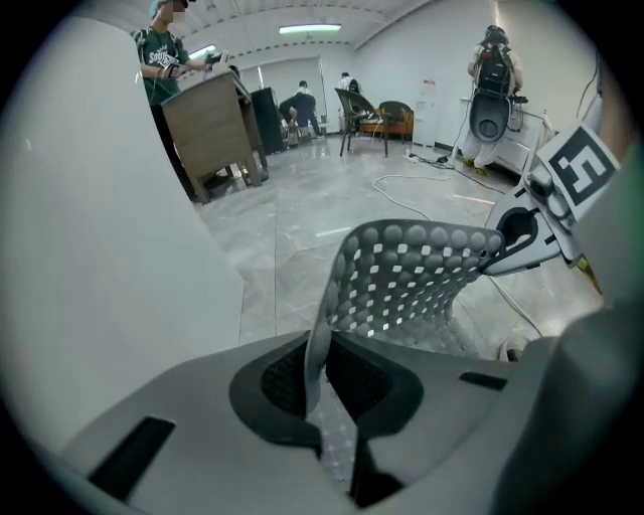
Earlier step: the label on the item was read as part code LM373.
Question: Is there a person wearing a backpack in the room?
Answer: Yes, on the right.

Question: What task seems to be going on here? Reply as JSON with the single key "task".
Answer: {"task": "holding or moving a grey perforated plastic item with grippers"}

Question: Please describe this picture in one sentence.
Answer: A gripper holds the edge of a grey plastic item full of holes in a white room with a shiny tiled floor, with desks, chairs and a few people in the background.

Question: The point seen at (413, 271) is how far from the camera, in m?
Answer: 0.148 metres

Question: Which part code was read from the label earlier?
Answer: The part code read earlier was LM373.

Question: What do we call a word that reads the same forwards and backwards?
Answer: A word that reads the same in both directions is called a palindrome.

